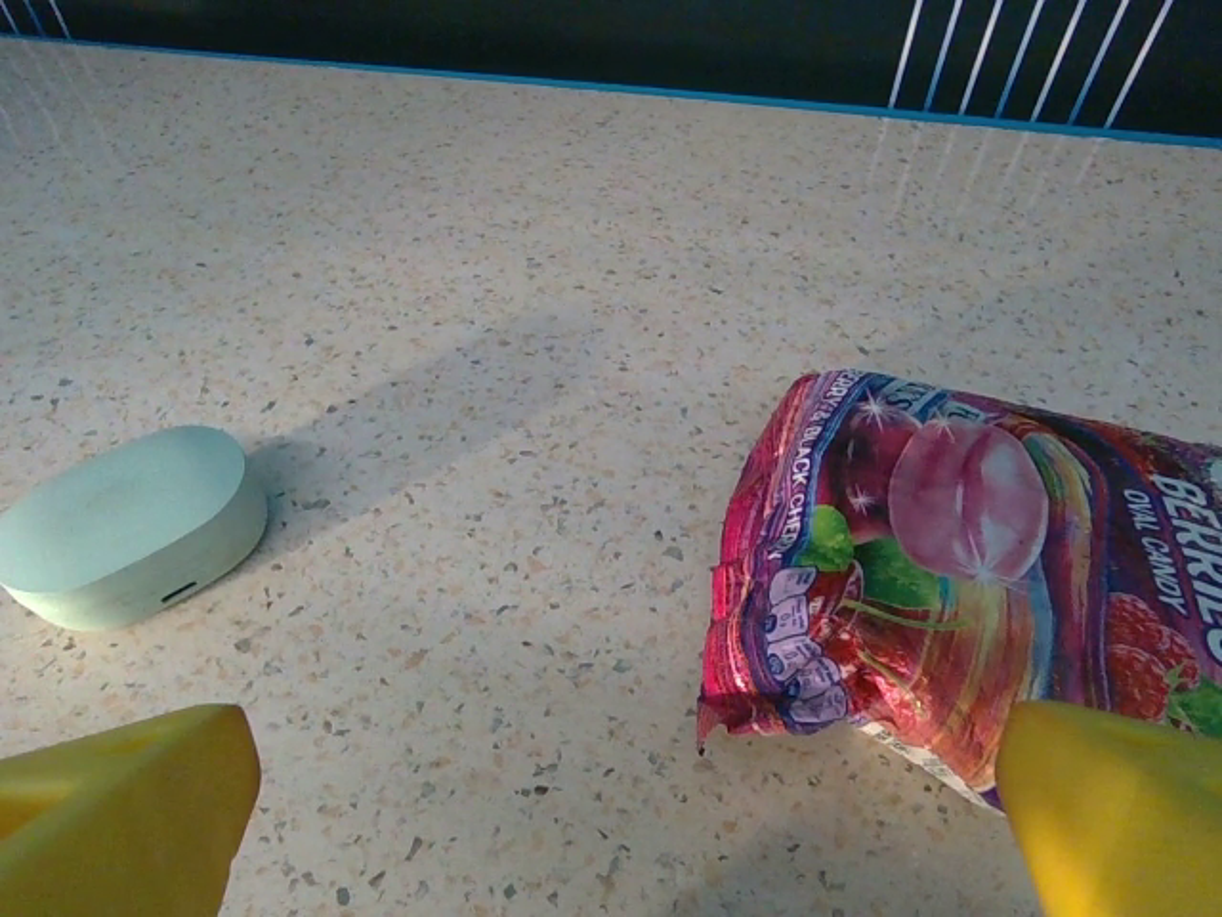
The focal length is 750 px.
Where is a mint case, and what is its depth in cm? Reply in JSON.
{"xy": [130, 526], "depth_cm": 17.4}
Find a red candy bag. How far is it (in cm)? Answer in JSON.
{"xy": [955, 554], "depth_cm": 14.4}
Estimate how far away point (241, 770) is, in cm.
9.1
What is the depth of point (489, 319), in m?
0.265
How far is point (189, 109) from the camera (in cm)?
37.7
